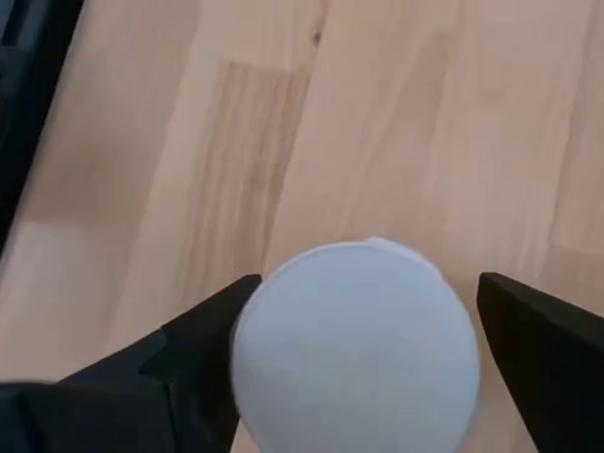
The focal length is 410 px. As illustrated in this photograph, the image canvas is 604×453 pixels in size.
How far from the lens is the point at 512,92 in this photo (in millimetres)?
140

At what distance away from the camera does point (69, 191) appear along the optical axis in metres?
0.16

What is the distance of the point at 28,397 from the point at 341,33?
0.15 meters

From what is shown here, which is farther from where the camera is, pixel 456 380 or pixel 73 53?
pixel 73 53

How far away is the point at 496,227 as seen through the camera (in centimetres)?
13.5

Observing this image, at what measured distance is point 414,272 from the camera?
73mm

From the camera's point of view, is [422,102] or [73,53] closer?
[422,102]

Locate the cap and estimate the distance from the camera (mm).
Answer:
[354,340], 72 mm

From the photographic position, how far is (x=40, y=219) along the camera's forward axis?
0.514 feet

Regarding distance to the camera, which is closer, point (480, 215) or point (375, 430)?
point (375, 430)

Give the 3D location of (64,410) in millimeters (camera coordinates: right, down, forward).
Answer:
(-22, 17, 40)

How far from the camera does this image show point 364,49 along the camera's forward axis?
14.9cm

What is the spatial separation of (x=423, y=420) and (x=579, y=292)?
0.310 ft

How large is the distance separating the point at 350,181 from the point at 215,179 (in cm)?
4.8

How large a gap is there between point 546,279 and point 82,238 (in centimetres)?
16.3

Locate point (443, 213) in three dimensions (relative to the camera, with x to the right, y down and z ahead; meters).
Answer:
(0.049, -0.005, 0.138)

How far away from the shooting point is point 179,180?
15.1 centimetres

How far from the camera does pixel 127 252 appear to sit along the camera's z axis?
15.1cm
